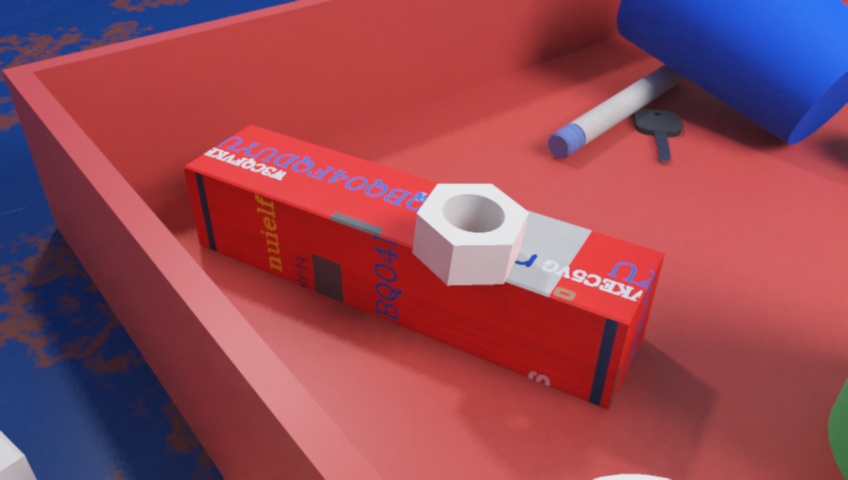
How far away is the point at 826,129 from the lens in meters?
0.41

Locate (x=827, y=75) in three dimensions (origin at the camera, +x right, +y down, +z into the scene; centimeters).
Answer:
(19.0, -7.7, 35.3)

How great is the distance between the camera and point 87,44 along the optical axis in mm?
508

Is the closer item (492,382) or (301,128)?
(492,382)

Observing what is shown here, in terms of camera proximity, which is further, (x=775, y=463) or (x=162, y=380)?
(x=162, y=380)

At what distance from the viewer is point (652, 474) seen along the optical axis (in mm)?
233

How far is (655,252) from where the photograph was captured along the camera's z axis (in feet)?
0.84

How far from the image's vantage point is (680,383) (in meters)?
0.26

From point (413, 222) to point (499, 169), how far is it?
0.389 feet

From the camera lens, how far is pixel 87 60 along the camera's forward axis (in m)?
0.30

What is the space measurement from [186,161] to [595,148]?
206mm

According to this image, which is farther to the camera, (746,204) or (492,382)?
(746,204)

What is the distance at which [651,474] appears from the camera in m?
0.23

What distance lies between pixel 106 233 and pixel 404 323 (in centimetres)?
10.8

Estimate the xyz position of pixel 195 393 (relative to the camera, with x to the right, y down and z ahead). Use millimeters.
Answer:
(-67, 45, 220)

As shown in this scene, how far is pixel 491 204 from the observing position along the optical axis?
0.25 metres

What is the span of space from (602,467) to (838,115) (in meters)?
0.30
